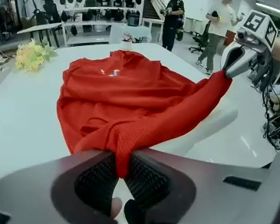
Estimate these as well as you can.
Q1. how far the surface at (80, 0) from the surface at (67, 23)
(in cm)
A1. ~64.0 centimetres

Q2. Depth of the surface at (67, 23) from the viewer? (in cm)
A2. ~188.1 centimetres

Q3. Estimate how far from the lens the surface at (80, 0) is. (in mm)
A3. ~1600 millimetres

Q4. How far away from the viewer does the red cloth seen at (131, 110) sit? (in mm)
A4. ~254 millimetres

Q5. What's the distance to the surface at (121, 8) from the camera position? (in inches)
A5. ~82.9 inches

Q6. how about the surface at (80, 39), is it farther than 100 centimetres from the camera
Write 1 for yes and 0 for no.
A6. 1

